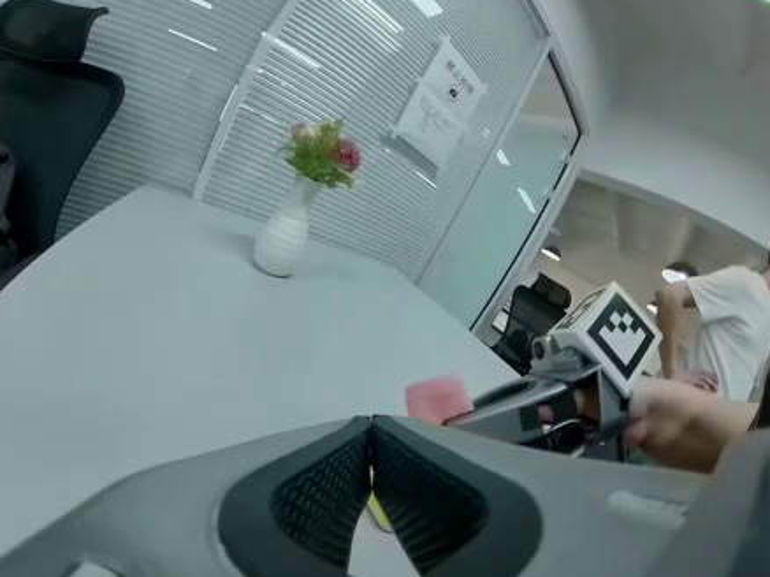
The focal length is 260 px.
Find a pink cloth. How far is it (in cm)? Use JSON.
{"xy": [436, 398], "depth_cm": 21.0}
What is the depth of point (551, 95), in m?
1.438
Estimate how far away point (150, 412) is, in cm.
16.3
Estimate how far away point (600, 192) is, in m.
3.265
